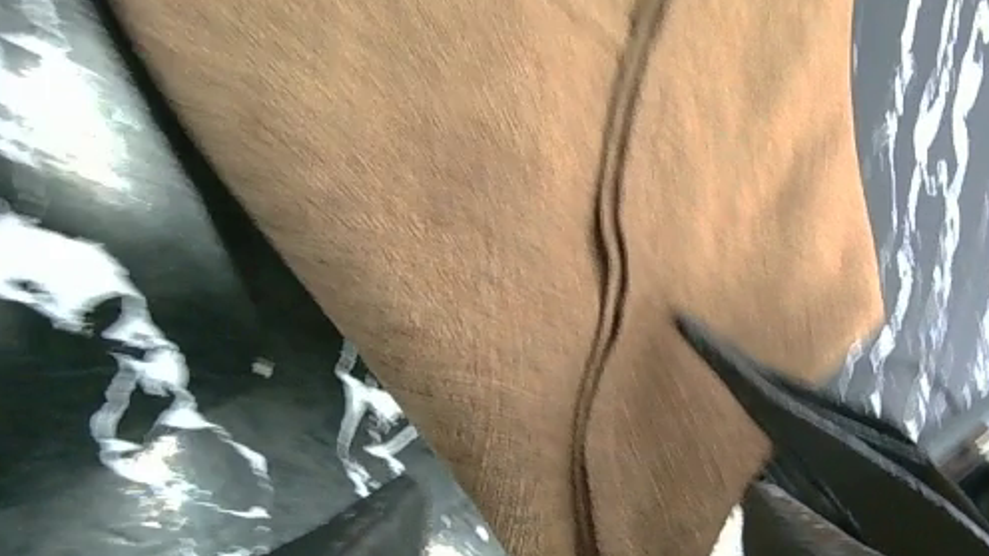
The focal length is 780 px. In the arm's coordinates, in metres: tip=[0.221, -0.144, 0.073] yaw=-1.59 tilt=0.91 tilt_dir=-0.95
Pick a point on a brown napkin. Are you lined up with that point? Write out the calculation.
Brown napkin: pixel (523, 136)
Spot straight below the gripper: (466, 436)
Gap right in the picture ≈ 0.032 m
Gap up in the picture ≈ 0.062 m
Picture right, in the arm's axes = (cos(yaw), sin(yaw)) = (cos(-1.59), sin(-1.59)) = (-0.019, -1.000)
Picture up, in the arm's axes = (-sin(yaw), cos(yaw)) = (1.000, -0.019)
Move = gap right × picture right + gap up × picture up = 0.032 × (-0.019, -1.000) + 0.062 × (1.000, -0.019) = (0.061, -0.033) m
New position = tip + move = (0.221, -0.144) + (0.061, -0.033) = (0.282, -0.177) m
Length of the move = √(0.061² + (-0.033)²) = 0.069 m
Lined up (within 0.02 m)? 0.069 ≥ 0.02, so no
